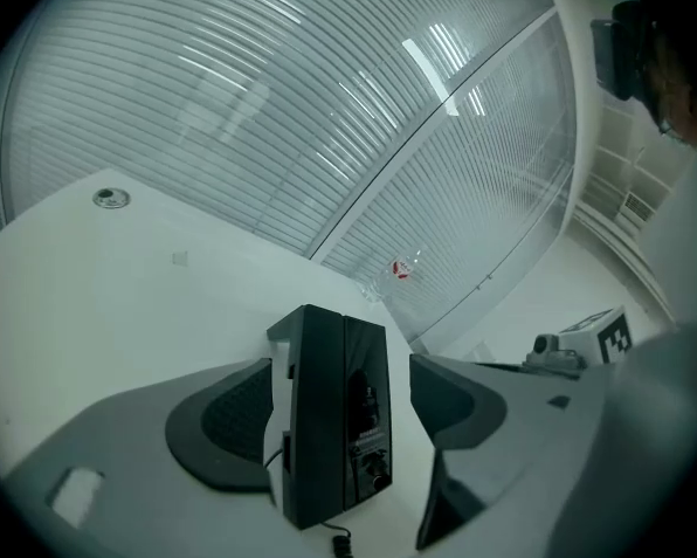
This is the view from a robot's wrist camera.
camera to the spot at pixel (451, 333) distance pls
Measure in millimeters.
About 1483 millimeters
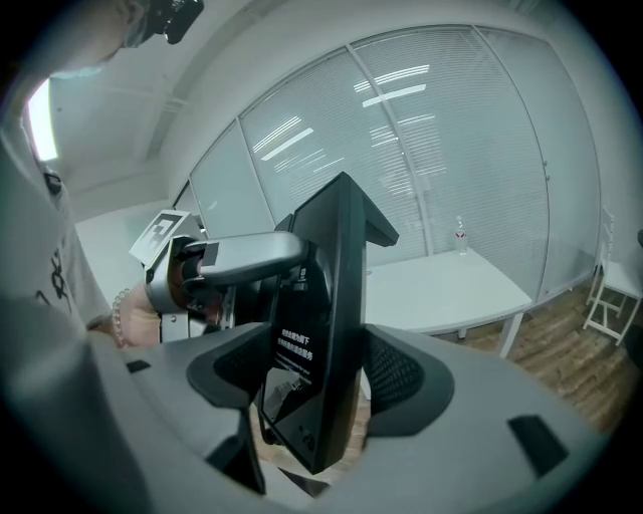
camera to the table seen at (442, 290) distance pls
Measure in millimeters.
About 605 millimeters
